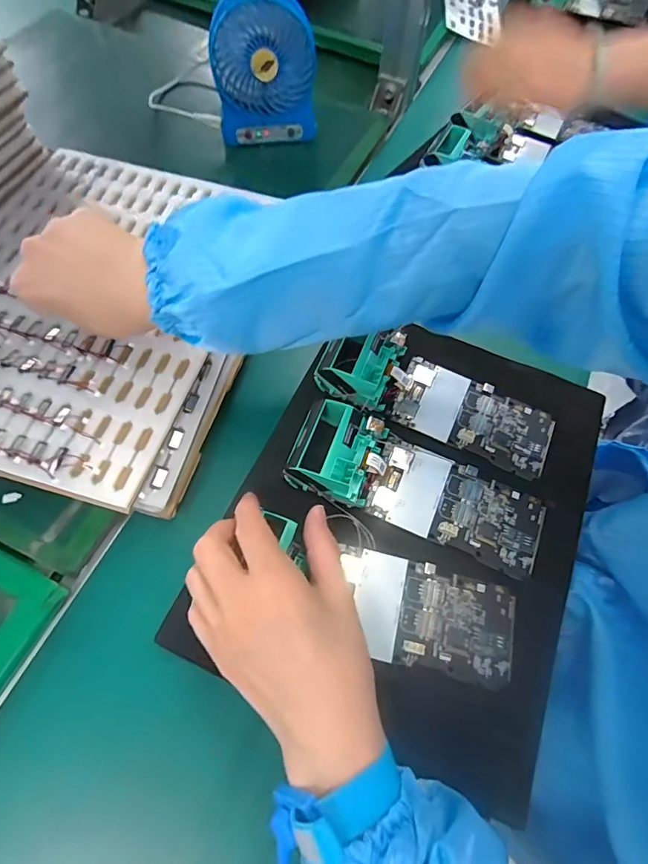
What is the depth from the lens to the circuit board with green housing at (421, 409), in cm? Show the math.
Edges: (323, 348), (549, 443)
Real span parallel to the image plane ≈ 20.1 cm
Apparent span = √((549 − 323)² + (443 − 348)²) = 245 px
Focal length ≈ 460 px
Depth = focal length × real span / apparent span = 460 × 20.1 / 245 = 37.7 cm
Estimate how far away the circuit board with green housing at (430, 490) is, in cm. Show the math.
Edges: (296, 437), (539, 538)
Real span parallel to the image plane ≈ 19.4 cm
Apparent span = √((539 − 296)² + (538 − 437)²) = 263 px
Depth = focal length × real span / apparent span = 460 × 19.4 / 263 = 33.9 cm
